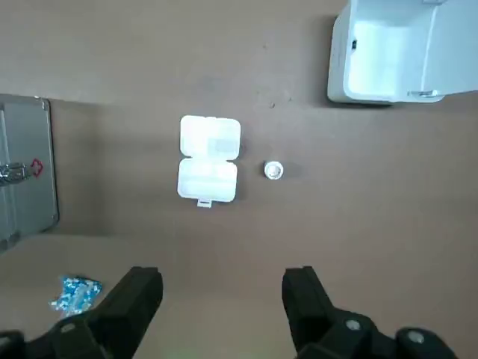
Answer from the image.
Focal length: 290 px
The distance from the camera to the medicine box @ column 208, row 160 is 0.543 meters.
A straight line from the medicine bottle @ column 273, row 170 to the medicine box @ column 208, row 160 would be 0.123 meters long.
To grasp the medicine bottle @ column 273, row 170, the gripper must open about 0.035 meters.
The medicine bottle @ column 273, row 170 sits 0.521 meters from the camera.
